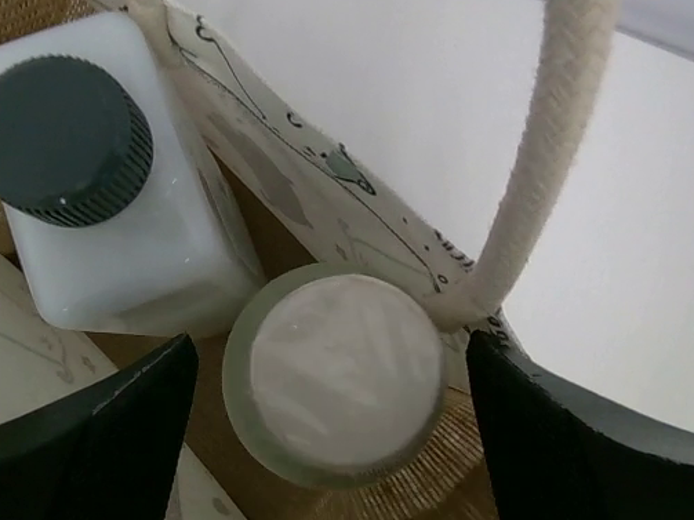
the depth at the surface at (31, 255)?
~123 mm
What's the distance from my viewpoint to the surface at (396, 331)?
~124 mm
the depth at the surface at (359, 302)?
~125 mm
